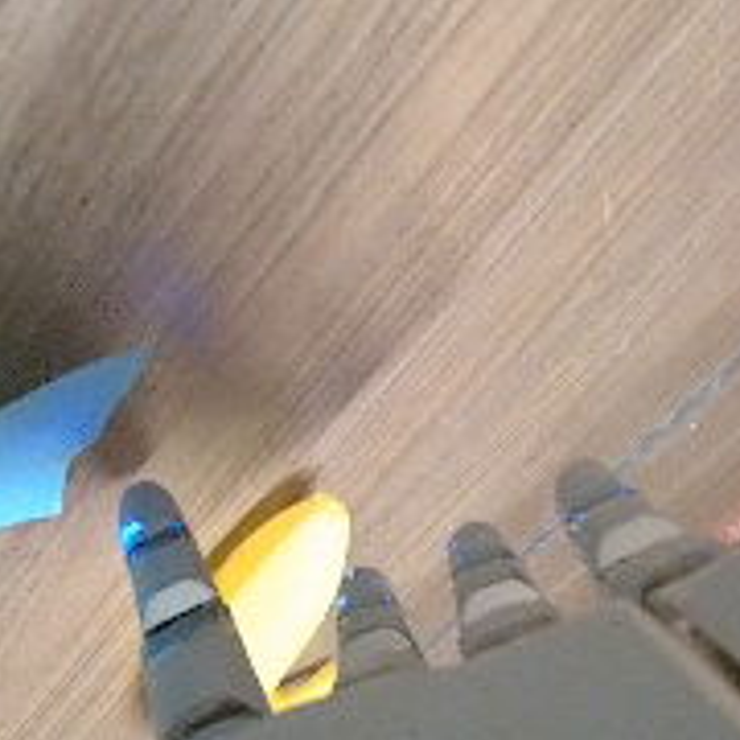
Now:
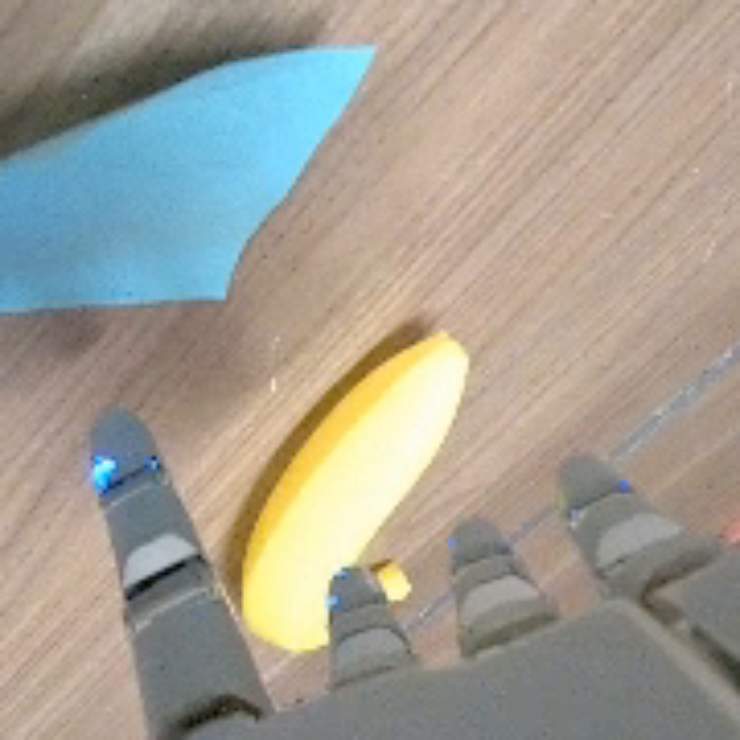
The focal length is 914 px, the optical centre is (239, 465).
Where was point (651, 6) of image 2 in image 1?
[495, 163]
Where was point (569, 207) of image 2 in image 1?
[448, 343]
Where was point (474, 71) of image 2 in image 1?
[299, 263]
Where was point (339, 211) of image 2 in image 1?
[175, 409]
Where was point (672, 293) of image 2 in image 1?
[591, 382]
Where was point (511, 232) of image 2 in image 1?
[386, 379]
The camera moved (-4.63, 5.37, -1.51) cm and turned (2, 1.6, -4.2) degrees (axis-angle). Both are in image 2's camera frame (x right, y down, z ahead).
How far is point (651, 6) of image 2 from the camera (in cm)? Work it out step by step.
Match in image 1: (495, 163)
Lens distortion: small, but non-square pixels can throw off triangulation
Estimated depth ≈ 23.0 cm
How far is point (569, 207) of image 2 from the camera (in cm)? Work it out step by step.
Match in image 1: (448, 343)
Lens distortion: small, but non-square pixels can throw off triangulation
Estimated depth ≈ 27.9 cm
